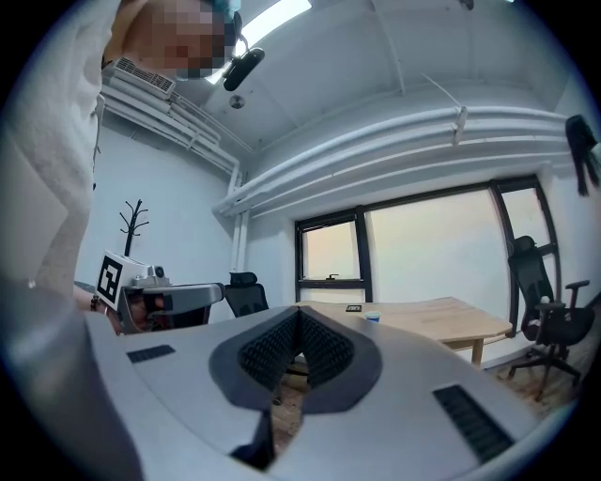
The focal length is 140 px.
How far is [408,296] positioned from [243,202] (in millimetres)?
2311

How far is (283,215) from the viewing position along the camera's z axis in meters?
1.932

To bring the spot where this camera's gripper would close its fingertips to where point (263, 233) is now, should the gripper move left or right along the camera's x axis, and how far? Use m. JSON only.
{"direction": "left", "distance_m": 0.491}

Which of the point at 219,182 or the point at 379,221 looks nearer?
the point at 379,221

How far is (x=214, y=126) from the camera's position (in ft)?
5.806

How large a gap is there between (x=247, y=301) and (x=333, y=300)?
98.5 cm

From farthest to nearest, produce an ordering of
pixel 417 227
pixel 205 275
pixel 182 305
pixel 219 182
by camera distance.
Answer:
1. pixel 219 182
2. pixel 205 275
3. pixel 417 227
4. pixel 182 305

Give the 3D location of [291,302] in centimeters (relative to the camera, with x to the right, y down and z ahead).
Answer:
(-6.4, 92.0, 168.0)

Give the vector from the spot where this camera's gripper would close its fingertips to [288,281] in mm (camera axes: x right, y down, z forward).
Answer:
(-92, 586, 1614)

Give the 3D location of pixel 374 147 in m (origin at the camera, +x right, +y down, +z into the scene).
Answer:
(0.661, -0.705, 1.013)

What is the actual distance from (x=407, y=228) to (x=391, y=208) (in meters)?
0.299

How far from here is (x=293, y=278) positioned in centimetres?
180.7

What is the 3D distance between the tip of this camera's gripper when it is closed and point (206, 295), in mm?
138

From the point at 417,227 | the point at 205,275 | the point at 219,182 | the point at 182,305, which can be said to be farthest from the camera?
the point at 219,182

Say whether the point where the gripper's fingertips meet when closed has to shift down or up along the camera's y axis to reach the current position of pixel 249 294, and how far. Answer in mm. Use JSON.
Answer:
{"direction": "down", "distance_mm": 636}

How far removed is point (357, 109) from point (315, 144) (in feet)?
2.683

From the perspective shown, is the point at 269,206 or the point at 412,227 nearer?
the point at 412,227

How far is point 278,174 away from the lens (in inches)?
54.02

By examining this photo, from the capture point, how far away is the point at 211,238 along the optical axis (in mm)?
2071

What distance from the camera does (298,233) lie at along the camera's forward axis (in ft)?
6.650

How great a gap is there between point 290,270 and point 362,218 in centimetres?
109.5

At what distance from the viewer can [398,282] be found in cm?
123.4

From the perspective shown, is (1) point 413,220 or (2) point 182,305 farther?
(1) point 413,220

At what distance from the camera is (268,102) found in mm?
1674

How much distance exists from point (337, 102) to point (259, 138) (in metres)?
1.469

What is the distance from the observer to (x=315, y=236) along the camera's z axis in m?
1.932

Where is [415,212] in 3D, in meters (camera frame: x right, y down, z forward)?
(1.307, -0.197, 1.277)
